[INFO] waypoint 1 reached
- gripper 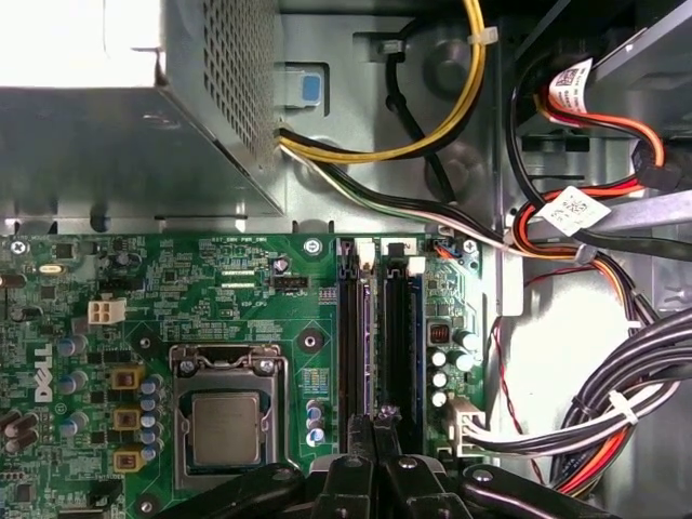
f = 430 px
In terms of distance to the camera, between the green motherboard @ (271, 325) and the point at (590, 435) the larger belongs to the green motherboard @ (271, 325).
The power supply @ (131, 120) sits 7 cm from the camera.
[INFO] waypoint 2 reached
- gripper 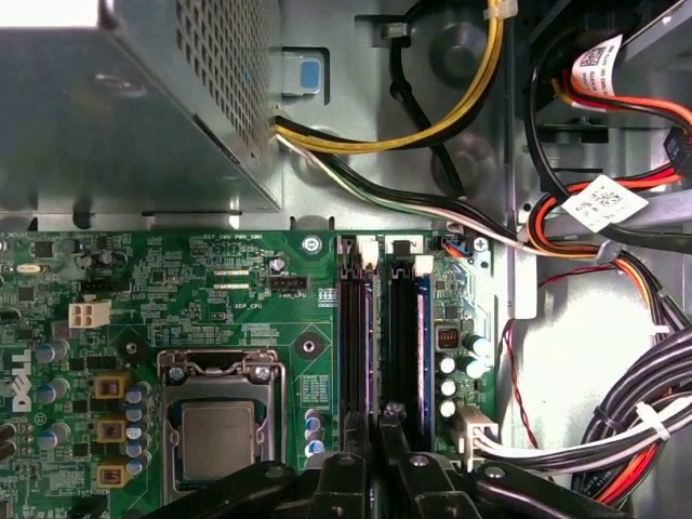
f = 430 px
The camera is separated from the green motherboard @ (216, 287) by 18 cm.
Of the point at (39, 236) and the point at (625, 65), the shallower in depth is the point at (625, 65).
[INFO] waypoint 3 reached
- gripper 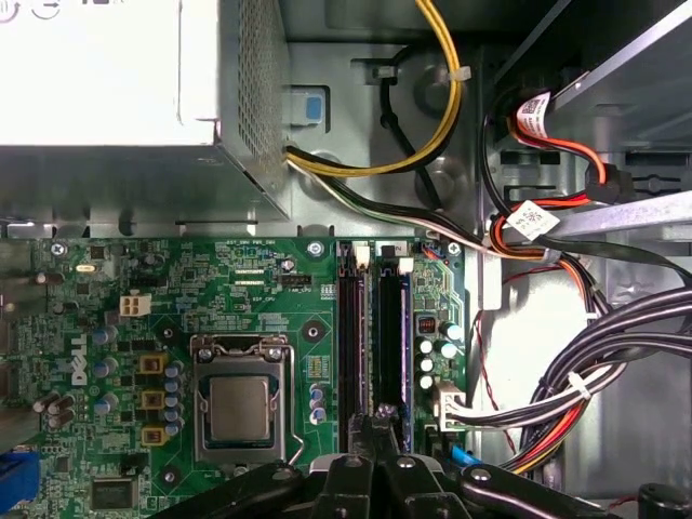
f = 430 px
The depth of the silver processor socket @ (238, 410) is 22 cm.
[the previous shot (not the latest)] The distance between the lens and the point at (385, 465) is 11 cm.
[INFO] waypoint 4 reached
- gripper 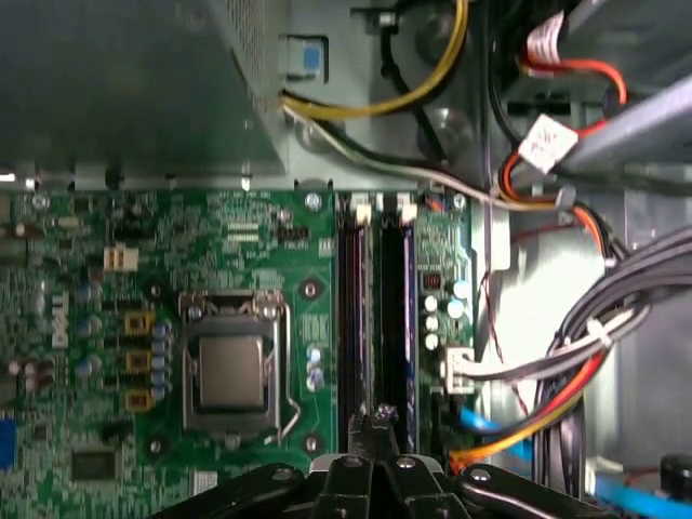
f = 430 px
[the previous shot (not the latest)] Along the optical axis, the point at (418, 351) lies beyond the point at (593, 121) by 3 cm.
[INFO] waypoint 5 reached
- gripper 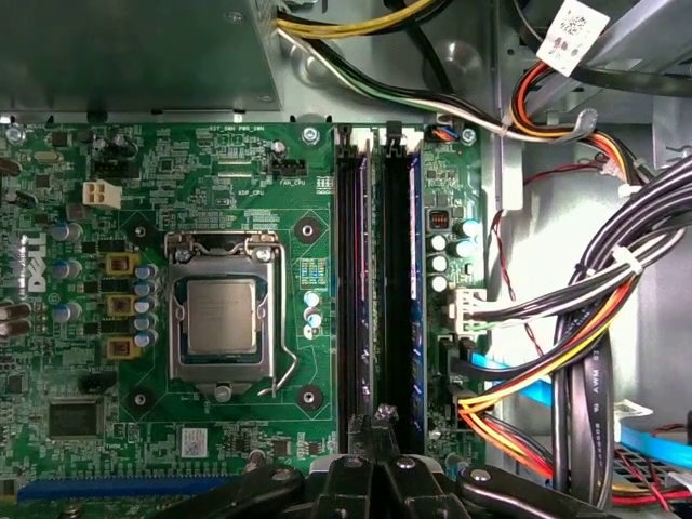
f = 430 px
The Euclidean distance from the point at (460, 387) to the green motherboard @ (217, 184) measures 14 cm.
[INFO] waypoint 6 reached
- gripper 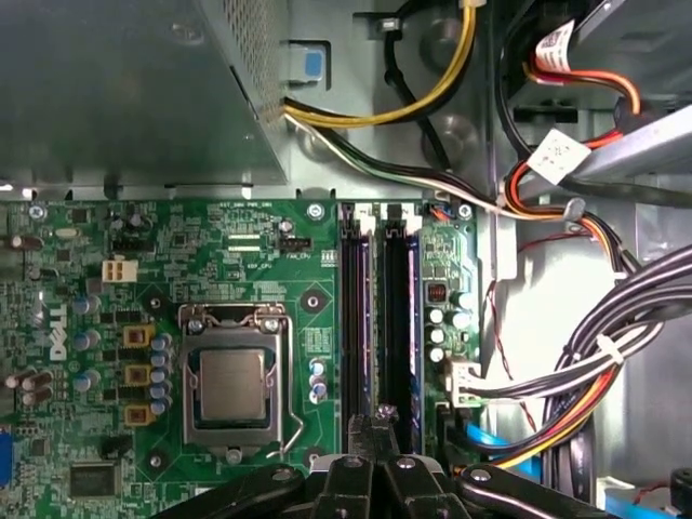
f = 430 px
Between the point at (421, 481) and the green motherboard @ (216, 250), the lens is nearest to the point at (421, 481).
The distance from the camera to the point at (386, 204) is 21 cm.
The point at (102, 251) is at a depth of 20 cm.
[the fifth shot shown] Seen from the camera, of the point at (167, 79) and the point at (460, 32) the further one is the point at (460, 32).
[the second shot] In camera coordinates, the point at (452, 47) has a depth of 20 cm.
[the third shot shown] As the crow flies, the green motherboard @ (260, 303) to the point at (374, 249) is 7 cm.
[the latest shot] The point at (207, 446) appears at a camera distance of 20 cm.
